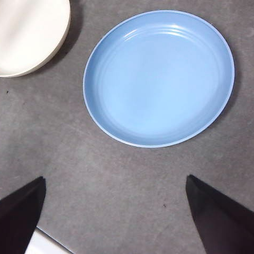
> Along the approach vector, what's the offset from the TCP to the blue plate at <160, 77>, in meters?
0.236 meters.
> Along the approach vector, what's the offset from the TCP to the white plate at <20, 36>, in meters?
0.341 meters.
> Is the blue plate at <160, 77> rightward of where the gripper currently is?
Yes.
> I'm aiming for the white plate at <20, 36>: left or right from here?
Left.
